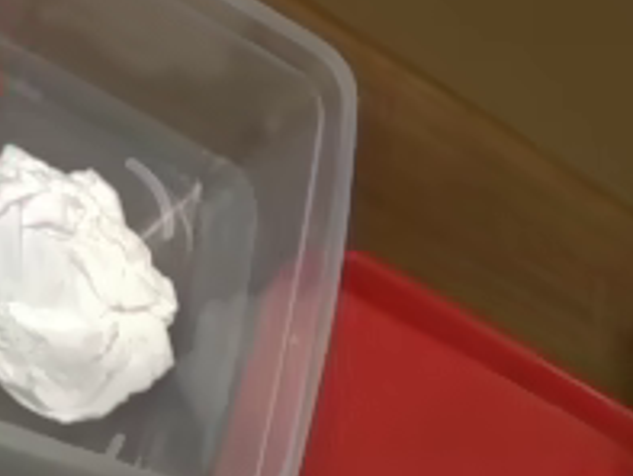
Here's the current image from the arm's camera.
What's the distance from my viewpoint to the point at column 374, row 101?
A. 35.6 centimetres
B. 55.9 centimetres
B
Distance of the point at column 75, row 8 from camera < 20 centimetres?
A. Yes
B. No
B
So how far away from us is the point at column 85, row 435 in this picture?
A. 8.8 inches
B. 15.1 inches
B
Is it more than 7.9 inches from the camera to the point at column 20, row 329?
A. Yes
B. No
A
